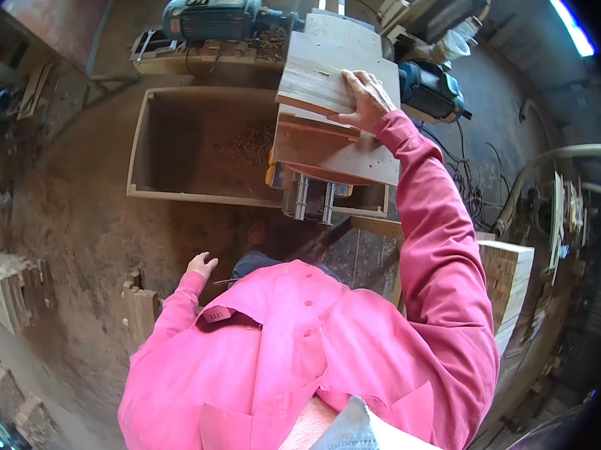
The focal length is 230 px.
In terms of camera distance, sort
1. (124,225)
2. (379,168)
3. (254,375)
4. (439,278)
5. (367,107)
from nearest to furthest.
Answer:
(254,375), (439,278), (367,107), (379,168), (124,225)

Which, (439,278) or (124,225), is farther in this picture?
(124,225)

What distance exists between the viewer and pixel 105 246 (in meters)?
1.236

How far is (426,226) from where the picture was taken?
1.145 ft

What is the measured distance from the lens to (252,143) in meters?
1.318

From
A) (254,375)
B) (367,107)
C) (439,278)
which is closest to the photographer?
(254,375)

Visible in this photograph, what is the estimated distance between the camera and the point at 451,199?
1.073ft

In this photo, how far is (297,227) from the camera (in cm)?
154.0

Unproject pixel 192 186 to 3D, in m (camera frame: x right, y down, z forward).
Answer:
(-0.605, -0.218, 1.191)

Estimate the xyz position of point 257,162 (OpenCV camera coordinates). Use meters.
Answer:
(-0.257, -0.384, 1.356)

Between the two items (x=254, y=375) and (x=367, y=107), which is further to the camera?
(x=367, y=107)

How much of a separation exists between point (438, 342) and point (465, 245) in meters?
0.158

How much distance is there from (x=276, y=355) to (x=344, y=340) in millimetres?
82

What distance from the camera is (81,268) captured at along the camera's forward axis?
121.7 centimetres

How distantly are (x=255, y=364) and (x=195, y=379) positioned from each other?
7.0 cm

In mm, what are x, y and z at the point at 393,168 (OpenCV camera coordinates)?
(250, -149, 570)

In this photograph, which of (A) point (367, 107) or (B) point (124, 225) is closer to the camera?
(A) point (367, 107)

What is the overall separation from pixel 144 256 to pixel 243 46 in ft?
4.872

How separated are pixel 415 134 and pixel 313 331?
39.8 cm

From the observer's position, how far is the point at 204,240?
1.463 m

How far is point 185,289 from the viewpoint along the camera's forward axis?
0.538 metres

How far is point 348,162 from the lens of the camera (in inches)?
21.65

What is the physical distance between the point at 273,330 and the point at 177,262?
1438mm
